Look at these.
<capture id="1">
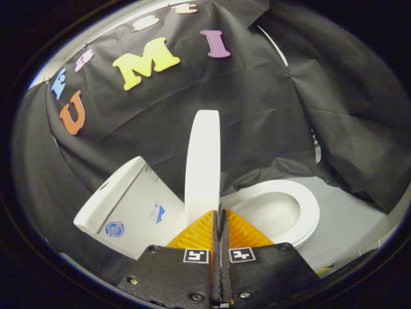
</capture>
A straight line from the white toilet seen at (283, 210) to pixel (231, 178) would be 0.74m long.
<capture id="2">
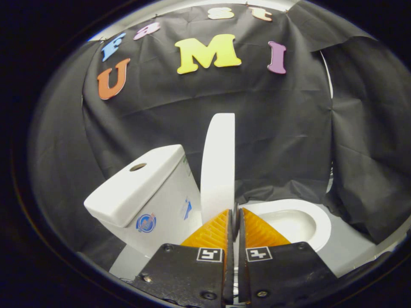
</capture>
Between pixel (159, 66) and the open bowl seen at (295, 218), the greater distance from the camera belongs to pixel (159, 66).
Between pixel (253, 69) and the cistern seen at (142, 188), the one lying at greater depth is pixel (253, 69).
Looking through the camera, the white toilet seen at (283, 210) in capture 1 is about 0.44m away.
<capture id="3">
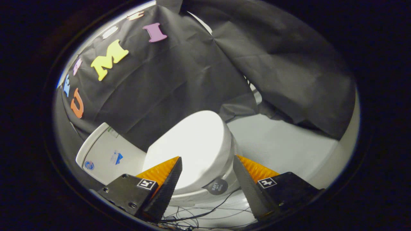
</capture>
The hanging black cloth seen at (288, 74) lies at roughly 0.39m from the camera.
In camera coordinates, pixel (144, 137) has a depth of 0.96m.
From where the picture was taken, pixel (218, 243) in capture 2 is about 0.08m away.
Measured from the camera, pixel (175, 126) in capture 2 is 0.89m away.
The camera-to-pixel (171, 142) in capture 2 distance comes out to 0.94m.
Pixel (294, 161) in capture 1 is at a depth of 1.07m.
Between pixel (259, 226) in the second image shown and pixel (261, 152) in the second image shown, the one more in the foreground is pixel (259, 226) in the second image shown.
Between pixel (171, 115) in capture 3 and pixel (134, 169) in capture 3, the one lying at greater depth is pixel (171, 115) in capture 3.
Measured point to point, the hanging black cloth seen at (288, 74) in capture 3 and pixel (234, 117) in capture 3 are 0.88m apart.
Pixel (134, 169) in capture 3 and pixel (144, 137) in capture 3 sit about 0.71m from each other.
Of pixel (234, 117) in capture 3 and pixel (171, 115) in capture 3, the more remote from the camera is pixel (234, 117) in capture 3.
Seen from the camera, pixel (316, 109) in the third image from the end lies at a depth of 0.64m.
